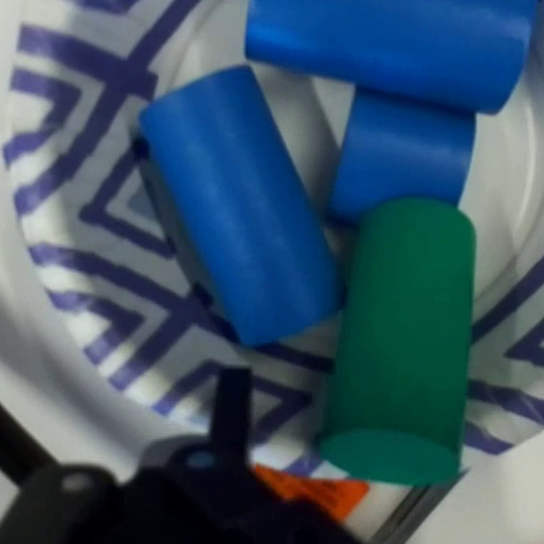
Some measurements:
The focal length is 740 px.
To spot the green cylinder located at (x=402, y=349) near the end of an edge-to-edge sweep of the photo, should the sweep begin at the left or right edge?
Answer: Left
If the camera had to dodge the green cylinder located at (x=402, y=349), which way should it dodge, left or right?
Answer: Left
